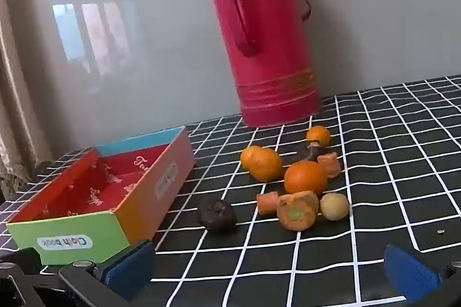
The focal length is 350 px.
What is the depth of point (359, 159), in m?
0.386
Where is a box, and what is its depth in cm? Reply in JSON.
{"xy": [55, 222], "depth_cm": 28.0}
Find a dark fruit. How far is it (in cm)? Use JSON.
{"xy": [218, 216], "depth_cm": 30.7}
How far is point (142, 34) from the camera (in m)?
0.685
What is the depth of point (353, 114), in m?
0.534
